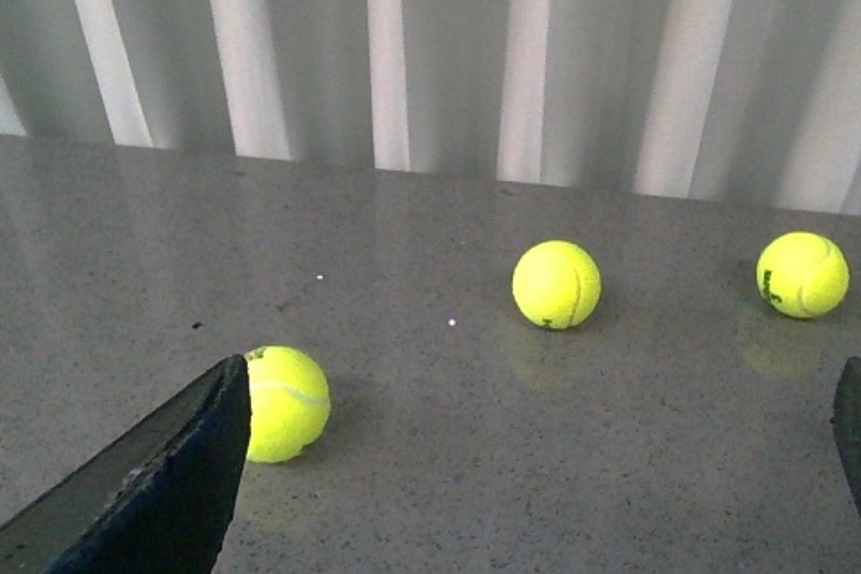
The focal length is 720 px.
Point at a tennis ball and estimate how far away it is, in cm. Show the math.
Location: (804, 275)
Edge pixels: (803, 232), (803, 318)
Size in pixels = 318 - 232 = 86 px
Actual size ≈ 6.9 cm
Distance from the camera = focal length × actual size / size in pixels = 720 × 6.9 / 86 = 57.8 cm
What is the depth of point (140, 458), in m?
0.076
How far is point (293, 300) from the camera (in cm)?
57.1
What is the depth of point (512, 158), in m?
0.753
